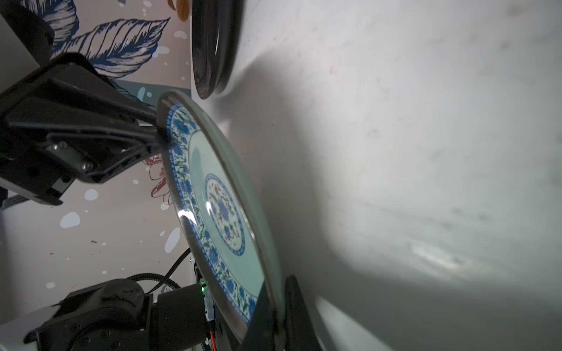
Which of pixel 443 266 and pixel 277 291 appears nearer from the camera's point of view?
pixel 443 266

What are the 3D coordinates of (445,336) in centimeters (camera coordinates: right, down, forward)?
(3.9, 3.6, 4.6)

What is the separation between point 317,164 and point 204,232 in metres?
0.138

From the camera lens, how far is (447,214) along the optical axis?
0.044 m

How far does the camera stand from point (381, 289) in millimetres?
60

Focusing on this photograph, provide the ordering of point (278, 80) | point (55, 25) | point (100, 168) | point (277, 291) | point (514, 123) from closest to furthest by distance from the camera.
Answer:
point (514, 123)
point (277, 291)
point (278, 80)
point (100, 168)
point (55, 25)

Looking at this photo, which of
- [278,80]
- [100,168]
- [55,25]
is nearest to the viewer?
[278,80]

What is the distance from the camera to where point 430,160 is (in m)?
0.046

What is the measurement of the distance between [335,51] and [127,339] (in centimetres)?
27.6

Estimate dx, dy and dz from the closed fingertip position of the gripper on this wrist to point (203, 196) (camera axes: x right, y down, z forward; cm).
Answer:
(-5.9, -3.2, 6.1)

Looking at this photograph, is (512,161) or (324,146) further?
(324,146)

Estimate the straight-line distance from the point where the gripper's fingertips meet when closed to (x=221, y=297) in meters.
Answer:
0.087

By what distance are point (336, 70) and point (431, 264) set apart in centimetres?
5.9

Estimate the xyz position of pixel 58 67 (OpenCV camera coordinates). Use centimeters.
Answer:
(-16.1, -7.2, 14.4)

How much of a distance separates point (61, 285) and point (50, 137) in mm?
514

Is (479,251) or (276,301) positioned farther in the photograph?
(276,301)

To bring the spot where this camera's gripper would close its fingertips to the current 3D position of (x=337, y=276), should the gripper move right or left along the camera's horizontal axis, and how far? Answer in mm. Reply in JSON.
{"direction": "right", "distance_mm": 23}

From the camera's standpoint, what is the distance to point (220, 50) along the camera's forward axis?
14.7 cm

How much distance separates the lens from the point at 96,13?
0.398 m

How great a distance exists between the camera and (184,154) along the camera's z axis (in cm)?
14.4

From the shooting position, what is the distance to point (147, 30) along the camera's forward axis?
441 mm

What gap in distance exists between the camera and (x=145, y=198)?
48.2 centimetres

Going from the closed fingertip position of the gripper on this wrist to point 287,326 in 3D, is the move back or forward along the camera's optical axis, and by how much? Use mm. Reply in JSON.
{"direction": "back", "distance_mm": 27}

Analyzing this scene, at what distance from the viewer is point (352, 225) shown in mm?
67

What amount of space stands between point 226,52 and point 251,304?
168 millimetres

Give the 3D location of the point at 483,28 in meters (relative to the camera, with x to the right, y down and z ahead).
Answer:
(0.039, -0.026, 0.037)

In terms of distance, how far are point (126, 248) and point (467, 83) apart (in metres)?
0.628
